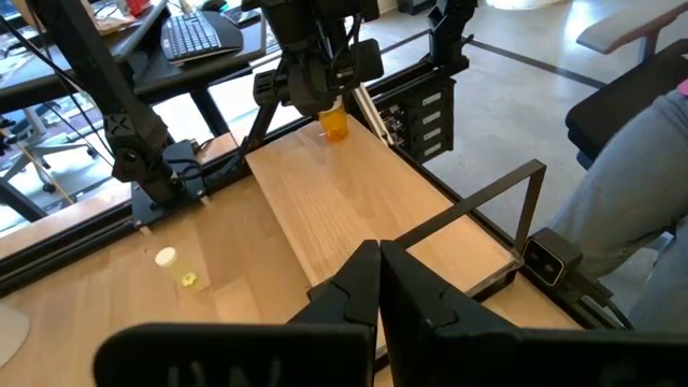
(1) Which side would I find the white cap near 166,257 on relative to my fingers, left or right?
Solution: left
(2) After going 60 cm forward, am I still short of the white cap near 166,257? True or false?
Solution: false
